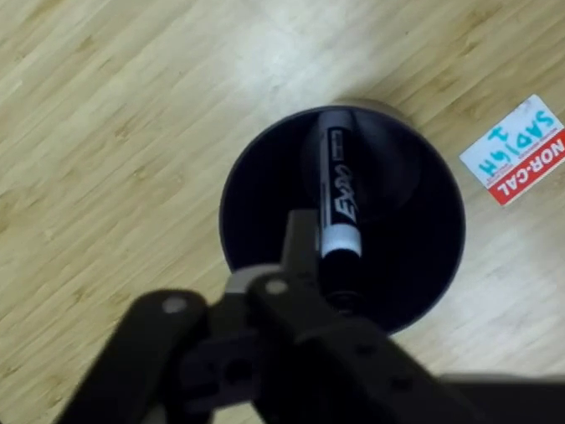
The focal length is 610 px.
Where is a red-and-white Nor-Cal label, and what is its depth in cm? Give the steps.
Pixel: (530, 143)
Opposite edges: (482, 182), (558, 119)
Apparent size = sqrt((558 - 482)^2 + (182 - 119)^2) = 99 px
Real size ≈ 5.1 cm
Depth = focal length * real size / apparent size = 610 * 5.1 / 99 = 31.4 cm
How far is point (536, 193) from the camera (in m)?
0.330
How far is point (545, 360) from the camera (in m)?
0.354
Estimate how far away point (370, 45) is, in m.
0.317
